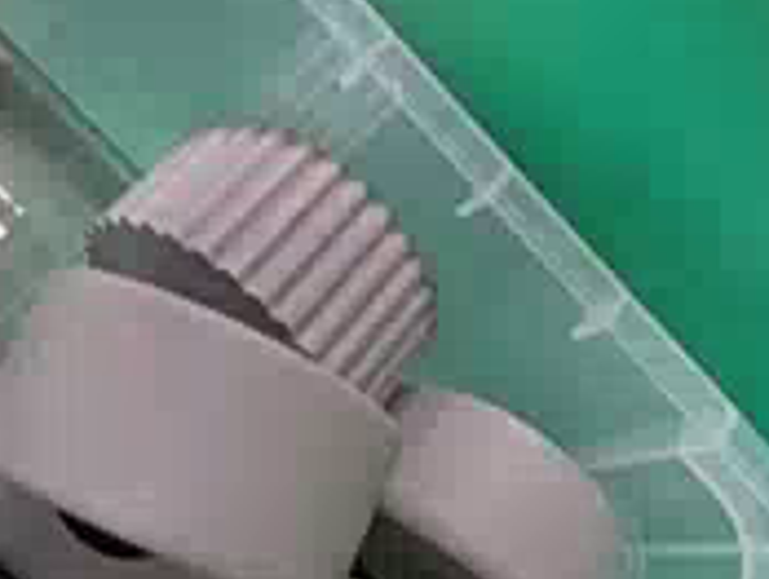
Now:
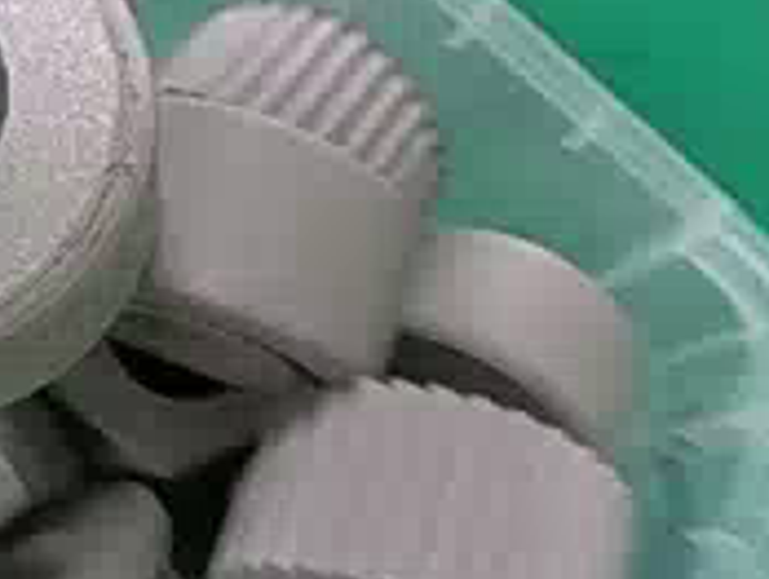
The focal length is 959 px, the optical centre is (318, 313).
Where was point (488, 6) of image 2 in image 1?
[504, 178]
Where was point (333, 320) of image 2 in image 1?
[285, 556]
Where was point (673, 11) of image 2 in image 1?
[699, 122]
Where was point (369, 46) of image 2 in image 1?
[367, 195]
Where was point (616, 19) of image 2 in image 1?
[638, 127]
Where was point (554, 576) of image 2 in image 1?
out of view
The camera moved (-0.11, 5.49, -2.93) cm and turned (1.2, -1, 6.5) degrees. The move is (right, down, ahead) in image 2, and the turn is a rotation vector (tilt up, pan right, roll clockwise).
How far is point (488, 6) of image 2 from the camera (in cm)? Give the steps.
Match in image 1: (504, 178)
Lens distortion: small
Corrected for the turn = (504, 178) rotated by (-1.2, 1, -6.5) degrees = (505, 177)
Disparity in y = 177 - 6 = 171 px
Pixels from centre = 177 - 313 = -136 px
Depth = (focal length * move down - pixels from centre * move ahead) / disparity = (959 * 5.49 - (-136) * (-2.93)) / 171 = (5264.91 - 398.48) / 171 = 4866.43 / 171 = 28.5 cm
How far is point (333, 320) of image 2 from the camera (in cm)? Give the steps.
Match in image 1: (285, 556)
Lens distortion: small
Corrected for the turn = (285, 556) rotated by (-1.2, 1, -6.5) degrees = (331, 579)
Disparity in y = 579 - 320 = 259 px
Pixels from centre = 579 - 313 = 266 px
Depth = (focal length * move down - pixels from centre * move ahead) / disparity = (959 * 5.49 - 266 * (-2.93)) / 259 = (5264.91 - (-779.38)) / 259 = 6044.29 / 259 = 23.3 cm
